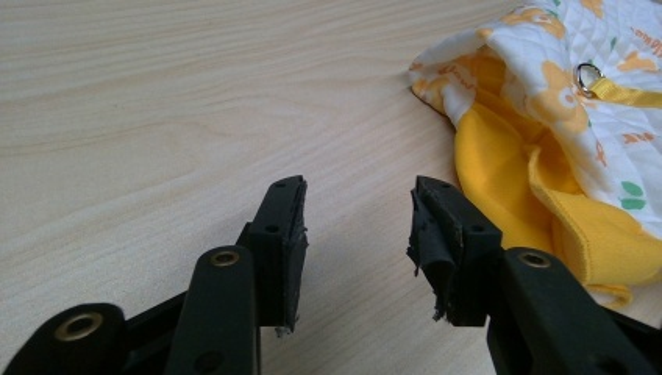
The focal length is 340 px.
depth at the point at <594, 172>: 12.7 centimetres.
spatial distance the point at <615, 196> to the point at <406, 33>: 14.5 centimetres.
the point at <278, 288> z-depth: 7.4 centimetres.
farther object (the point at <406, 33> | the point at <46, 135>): The point at <406, 33>.
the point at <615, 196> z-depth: 12.8 centimetres.
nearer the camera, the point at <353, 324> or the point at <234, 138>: The point at <353, 324>.
